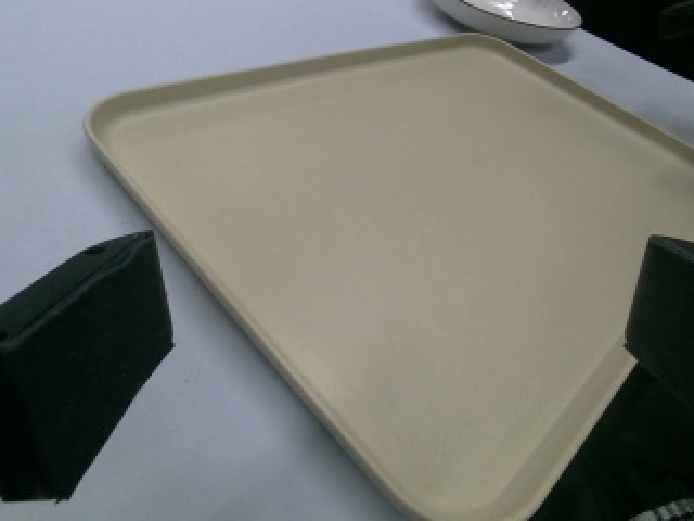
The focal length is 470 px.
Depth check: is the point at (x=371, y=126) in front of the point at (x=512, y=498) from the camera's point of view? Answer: No.
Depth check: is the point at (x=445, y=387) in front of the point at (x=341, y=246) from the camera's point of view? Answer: Yes.
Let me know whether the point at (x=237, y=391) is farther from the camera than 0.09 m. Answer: Yes.
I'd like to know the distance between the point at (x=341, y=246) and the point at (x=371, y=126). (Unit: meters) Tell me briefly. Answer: Close to 0.113 m.
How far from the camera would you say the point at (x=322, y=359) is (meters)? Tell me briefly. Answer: Depth: 0.179 m.
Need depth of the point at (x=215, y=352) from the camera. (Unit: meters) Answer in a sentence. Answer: It's roughly 0.175 m from the lens.
